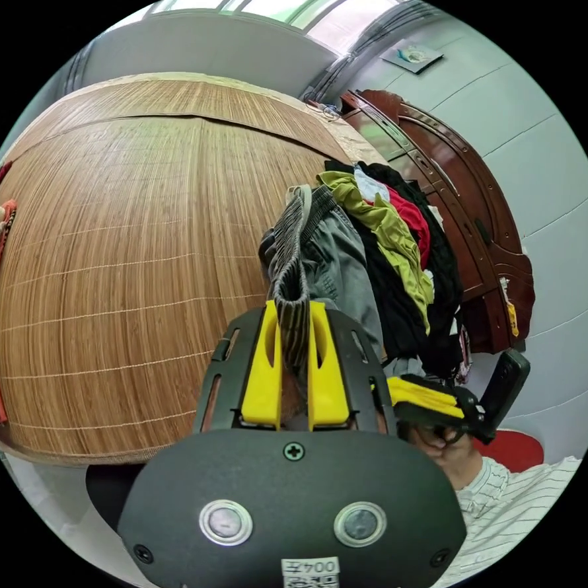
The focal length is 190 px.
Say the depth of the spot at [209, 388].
It's about 6.6 centimeters away.
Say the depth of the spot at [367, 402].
It's about 6.2 centimeters away.
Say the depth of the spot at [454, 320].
It's about 57.0 centimeters away.
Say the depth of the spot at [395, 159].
It's about 101.2 centimeters away.
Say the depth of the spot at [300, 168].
It's about 53.8 centimeters away.
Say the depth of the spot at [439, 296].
It's about 56.5 centimeters away.
